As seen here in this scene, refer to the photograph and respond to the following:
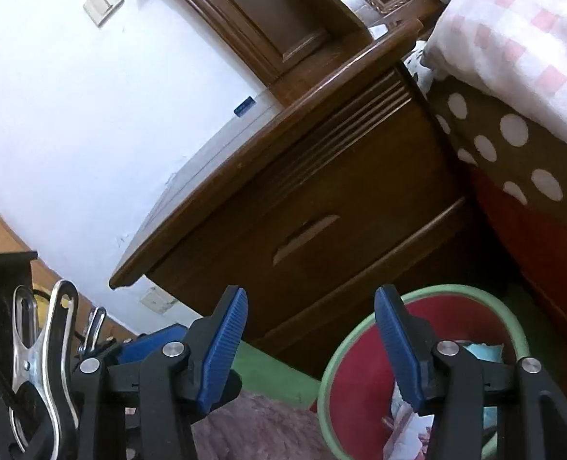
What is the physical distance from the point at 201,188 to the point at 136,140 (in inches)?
19.22

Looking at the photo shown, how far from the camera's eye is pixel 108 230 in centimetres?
74.6

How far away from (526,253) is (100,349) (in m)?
0.411

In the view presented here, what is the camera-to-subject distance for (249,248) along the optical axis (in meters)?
0.343

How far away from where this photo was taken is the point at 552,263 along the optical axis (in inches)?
7.70

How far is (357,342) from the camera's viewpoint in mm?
371

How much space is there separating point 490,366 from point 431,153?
284mm

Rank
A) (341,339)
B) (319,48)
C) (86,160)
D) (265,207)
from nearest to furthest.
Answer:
1. (265,207)
2. (341,339)
3. (319,48)
4. (86,160)

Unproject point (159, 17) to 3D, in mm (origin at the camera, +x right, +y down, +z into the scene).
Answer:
(-282, -449, 479)

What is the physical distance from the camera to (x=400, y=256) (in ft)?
1.211

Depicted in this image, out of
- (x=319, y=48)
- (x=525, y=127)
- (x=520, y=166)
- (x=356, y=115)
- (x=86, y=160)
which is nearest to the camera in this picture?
(x=525, y=127)

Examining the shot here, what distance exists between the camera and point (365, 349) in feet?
1.238

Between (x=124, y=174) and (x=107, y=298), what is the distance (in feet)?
1.593

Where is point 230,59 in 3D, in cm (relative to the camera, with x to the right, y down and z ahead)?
(-12.0, -35.8, 54.7)

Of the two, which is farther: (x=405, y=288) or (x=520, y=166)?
(x=405, y=288)

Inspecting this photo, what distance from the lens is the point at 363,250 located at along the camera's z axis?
360mm

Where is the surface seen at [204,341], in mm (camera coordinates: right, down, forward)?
(-25, 34, 84)

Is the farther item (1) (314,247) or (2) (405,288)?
(2) (405,288)

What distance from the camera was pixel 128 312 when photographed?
3.031ft

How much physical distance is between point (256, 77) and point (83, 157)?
488 millimetres

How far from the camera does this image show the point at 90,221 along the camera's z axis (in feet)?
2.390

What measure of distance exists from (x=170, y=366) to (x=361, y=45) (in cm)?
29.7

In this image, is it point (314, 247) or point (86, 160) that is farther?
point (86, 160)
